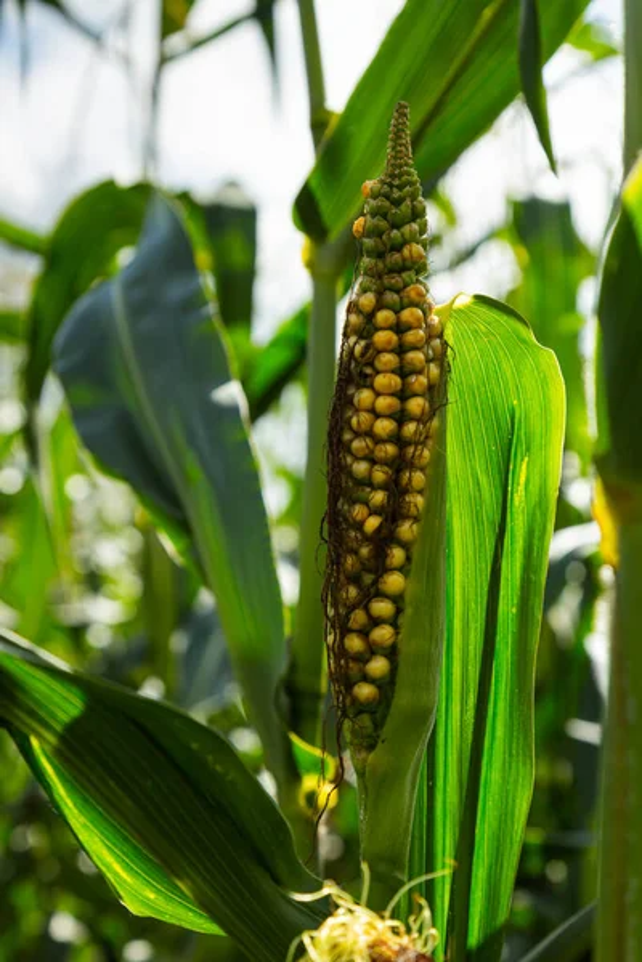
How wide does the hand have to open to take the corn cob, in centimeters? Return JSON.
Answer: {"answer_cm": 2.7}
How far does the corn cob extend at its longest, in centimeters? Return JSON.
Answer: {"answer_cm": 17.4}
